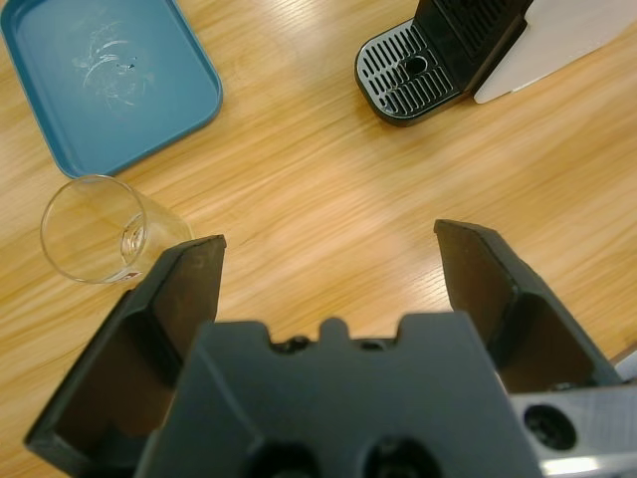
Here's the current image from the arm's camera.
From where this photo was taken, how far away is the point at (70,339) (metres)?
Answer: 0.264
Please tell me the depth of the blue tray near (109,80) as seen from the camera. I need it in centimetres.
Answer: 28.4
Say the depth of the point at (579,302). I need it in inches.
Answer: 10.7
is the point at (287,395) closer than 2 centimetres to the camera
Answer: No
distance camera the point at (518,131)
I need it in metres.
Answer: 0.286
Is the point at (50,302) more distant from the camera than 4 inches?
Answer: Yes
